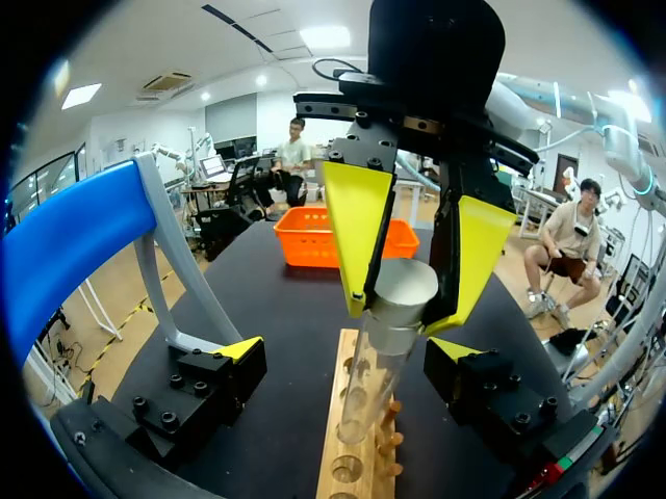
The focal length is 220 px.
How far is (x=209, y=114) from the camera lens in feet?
13.89

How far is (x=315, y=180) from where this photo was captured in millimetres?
3659

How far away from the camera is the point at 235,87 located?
10.720ft

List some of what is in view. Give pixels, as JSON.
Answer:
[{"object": "test tube", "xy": [380, 359]}]

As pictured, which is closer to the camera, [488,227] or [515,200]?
[488,227]

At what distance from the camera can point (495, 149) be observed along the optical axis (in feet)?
0.28

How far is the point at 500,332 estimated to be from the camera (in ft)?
0.98

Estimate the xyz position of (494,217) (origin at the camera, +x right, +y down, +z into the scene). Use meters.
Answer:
(0.060, -0.017, 0.072)

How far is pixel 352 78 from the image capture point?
0.08 meters

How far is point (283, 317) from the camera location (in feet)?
1.11

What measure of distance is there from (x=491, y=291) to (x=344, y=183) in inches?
18.26

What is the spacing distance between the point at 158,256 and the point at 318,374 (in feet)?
9.34

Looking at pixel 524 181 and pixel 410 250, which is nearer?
pixel 410 250

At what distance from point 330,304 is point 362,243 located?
1.020ft

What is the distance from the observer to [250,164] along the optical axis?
146.5 cm

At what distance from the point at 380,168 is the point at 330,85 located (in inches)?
212.56

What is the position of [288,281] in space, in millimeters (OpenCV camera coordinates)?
(-106, 42, 421)

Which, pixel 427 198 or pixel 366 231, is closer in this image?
pixel 366 231
